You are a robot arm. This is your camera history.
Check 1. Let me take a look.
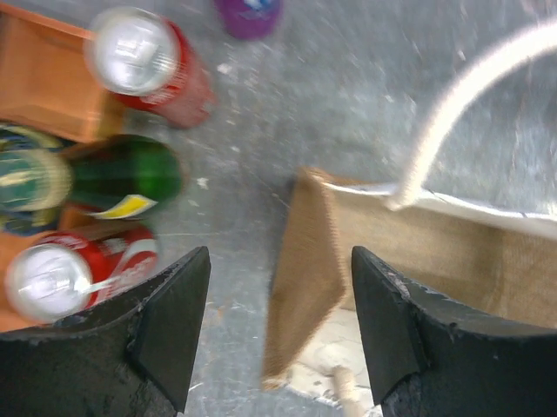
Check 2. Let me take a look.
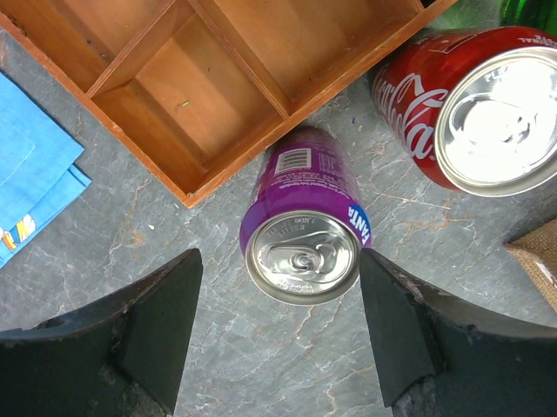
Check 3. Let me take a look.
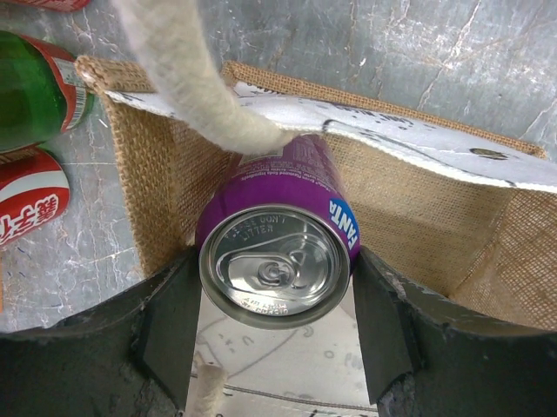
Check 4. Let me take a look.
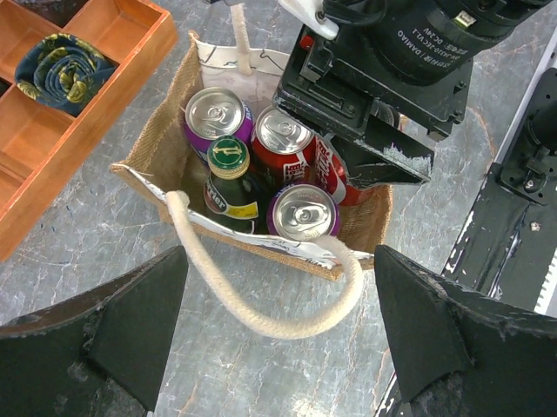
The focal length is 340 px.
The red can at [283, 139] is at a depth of 12 inches.
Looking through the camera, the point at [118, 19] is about 18 inches away.
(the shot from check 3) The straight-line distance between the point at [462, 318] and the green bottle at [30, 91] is 9 inches.
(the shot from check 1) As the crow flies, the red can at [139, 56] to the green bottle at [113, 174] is 3 inches.
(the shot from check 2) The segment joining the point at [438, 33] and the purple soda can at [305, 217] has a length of 5 inches.
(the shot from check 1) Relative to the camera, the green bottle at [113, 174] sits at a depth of 8 inches.
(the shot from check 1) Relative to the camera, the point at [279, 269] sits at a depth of 13 inches.
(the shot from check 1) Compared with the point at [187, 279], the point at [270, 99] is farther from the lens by 8 inches.
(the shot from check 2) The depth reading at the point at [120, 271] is 12 inches.
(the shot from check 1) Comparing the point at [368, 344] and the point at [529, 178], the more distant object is the point at [529, 178].
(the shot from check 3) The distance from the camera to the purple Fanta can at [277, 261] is 5 inches.
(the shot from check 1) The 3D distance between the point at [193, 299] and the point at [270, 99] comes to 10 inches.
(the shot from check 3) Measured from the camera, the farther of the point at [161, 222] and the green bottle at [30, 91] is the green bottle at [30, 91].
